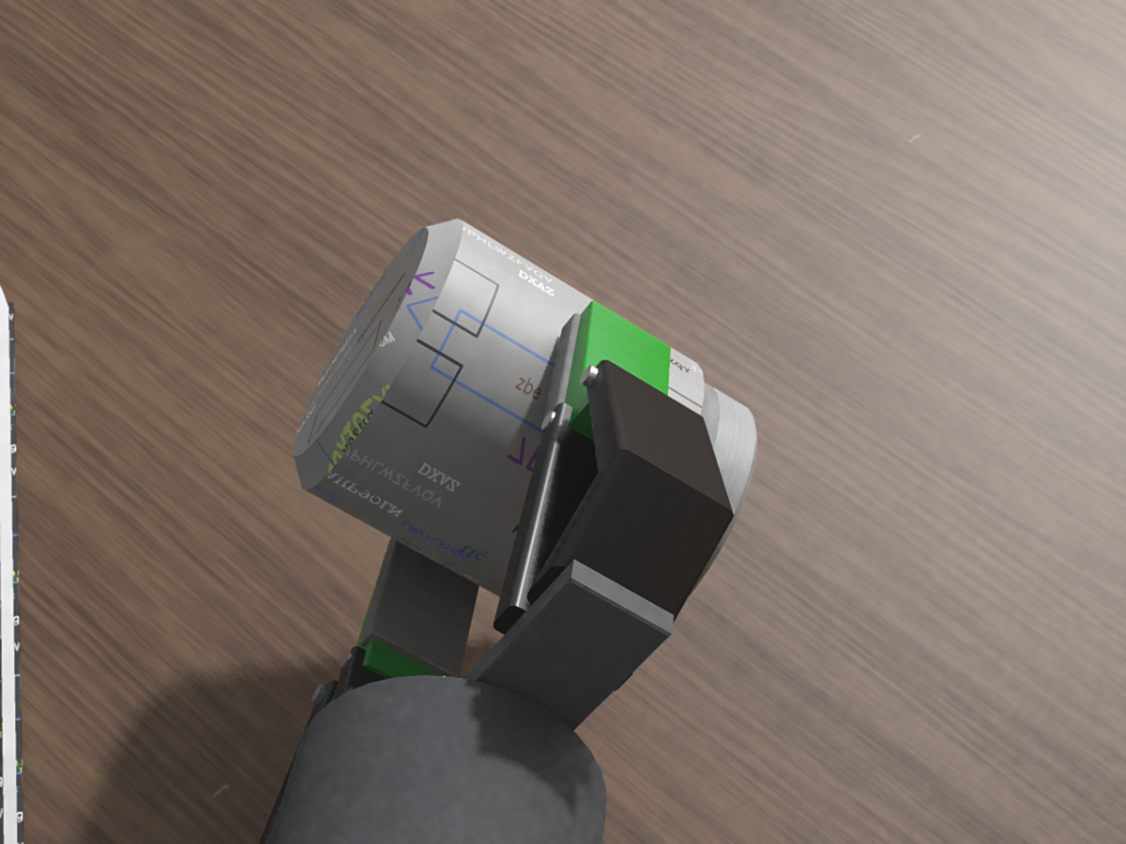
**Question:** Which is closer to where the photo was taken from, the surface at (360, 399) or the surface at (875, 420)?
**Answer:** The closer one is the surface at (360, 399).

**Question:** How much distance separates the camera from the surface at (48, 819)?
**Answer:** About 468 millimeters from the camera.

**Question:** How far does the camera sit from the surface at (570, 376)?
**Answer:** Somewhere near 392 millimeters.

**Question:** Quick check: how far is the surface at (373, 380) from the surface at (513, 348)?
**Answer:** The distance is about 33 millimeters.

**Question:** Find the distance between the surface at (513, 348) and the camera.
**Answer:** It's 410 millimeters away.

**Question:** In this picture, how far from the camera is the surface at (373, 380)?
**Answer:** Somewhere near 403 millimeters.

